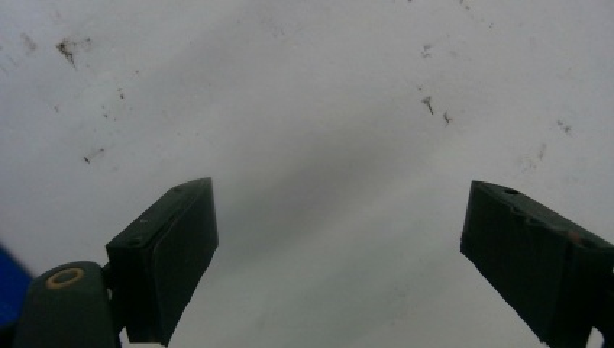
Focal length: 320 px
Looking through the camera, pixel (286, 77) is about 4.9 inches away.
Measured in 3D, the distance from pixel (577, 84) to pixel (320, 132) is 4.2 inches.
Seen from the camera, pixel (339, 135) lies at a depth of 5.2 inches.
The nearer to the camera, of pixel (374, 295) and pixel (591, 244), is pixel (591, 244).
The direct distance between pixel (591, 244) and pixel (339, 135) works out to 3.5 inches.
